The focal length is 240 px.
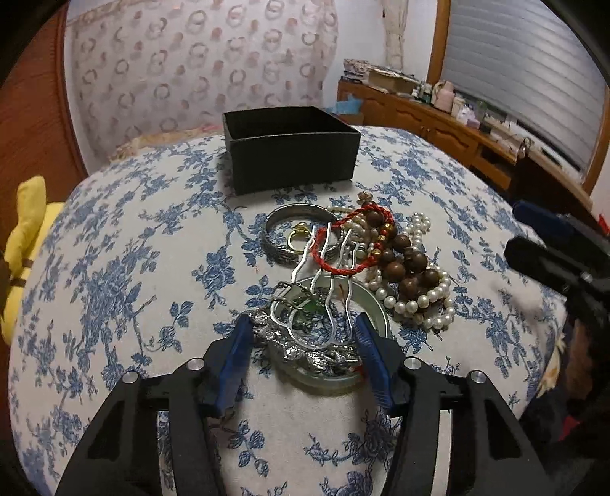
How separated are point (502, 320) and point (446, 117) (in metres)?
1.492

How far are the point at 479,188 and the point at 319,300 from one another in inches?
13.76

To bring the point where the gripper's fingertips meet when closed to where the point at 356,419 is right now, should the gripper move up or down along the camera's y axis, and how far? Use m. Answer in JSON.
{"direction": "down", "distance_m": 0.047}

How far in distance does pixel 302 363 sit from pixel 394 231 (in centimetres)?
10.8

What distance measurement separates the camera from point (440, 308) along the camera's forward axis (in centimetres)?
14.4

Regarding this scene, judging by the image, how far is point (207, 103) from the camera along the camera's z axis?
1536 millimetres

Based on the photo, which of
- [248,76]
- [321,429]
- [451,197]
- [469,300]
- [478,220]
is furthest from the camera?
[248,76]

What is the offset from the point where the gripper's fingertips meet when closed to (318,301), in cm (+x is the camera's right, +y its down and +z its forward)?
(0.9, -1.0, 0.8)

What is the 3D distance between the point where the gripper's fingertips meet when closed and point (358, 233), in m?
0.079

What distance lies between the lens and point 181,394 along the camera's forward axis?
58mm

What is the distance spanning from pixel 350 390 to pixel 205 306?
98 mm

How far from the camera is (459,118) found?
1030 millimetres

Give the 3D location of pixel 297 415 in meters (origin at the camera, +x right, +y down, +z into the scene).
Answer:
(-0.004, 0.077, 0.098)

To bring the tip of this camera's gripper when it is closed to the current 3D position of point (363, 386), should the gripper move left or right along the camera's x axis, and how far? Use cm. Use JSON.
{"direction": "right", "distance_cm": 3.2}

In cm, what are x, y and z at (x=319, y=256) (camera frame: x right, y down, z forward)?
(0.9, -0.2, 14.6)

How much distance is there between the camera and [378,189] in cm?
24.1

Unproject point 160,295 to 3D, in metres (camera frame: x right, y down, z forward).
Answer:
(-0.098, 0.024, 0.137)

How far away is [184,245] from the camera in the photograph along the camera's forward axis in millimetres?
168

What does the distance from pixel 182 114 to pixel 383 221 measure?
2097mm

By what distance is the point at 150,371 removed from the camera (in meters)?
0.102

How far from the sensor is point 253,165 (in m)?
0.196

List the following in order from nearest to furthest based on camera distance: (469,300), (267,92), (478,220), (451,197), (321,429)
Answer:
(321,429)
(469,300)
(478,220)
(451,197)
(267,92)

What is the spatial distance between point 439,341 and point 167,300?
18.0 centimetres

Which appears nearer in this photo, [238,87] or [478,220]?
[478,220]

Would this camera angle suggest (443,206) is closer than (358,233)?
No

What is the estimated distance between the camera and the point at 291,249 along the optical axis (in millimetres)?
171

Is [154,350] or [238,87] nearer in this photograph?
[154,350]
